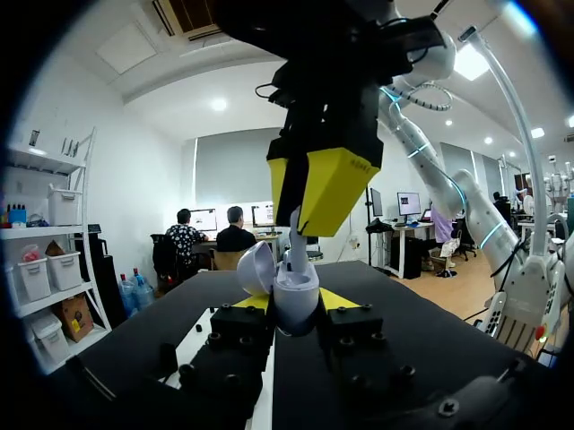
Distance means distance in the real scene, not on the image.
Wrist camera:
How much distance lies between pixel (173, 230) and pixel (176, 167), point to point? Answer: Around 1.45m.
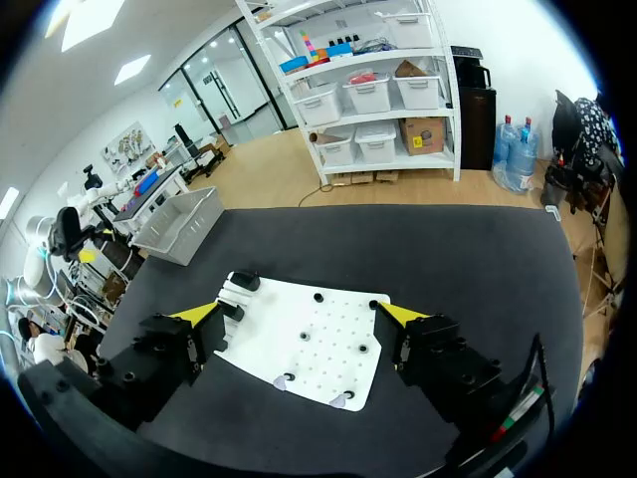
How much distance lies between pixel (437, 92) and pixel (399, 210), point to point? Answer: Around 1.15m.
